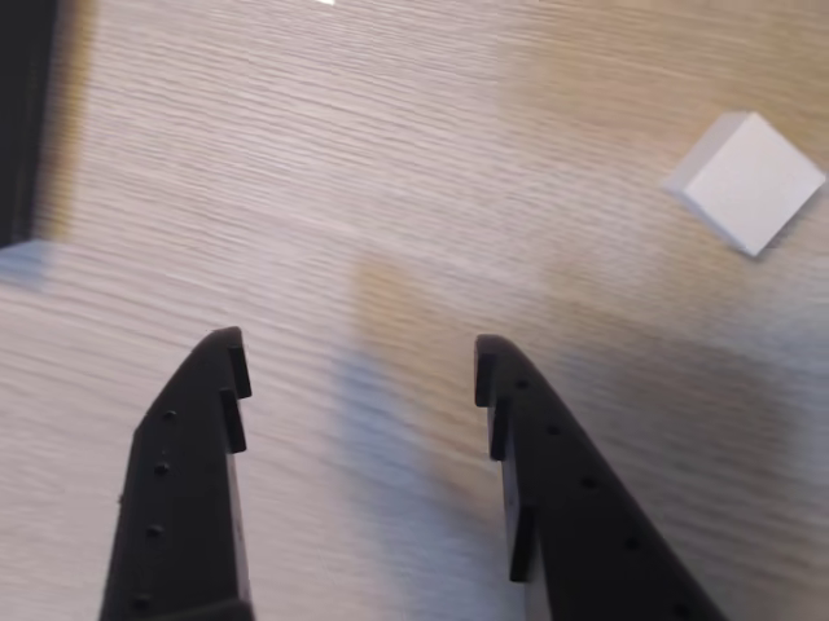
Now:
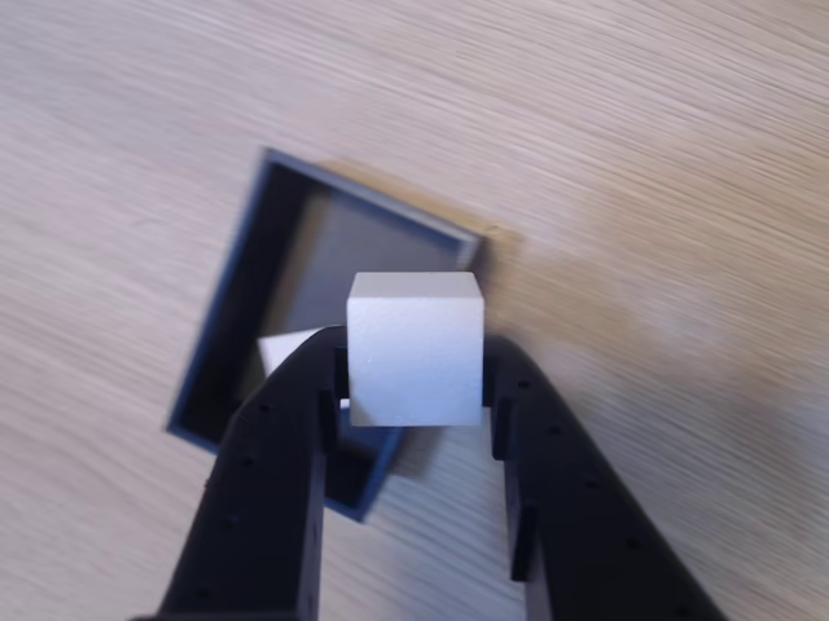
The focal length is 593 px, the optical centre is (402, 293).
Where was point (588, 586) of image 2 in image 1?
on the gripper
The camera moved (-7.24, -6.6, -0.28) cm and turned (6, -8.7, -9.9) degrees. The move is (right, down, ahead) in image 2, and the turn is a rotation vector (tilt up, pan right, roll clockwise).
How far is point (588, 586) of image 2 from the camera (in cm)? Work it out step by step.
Same point in image 1: it moves with the camera, so can't triangulate
Depth by eye ≈ 6.4 cm
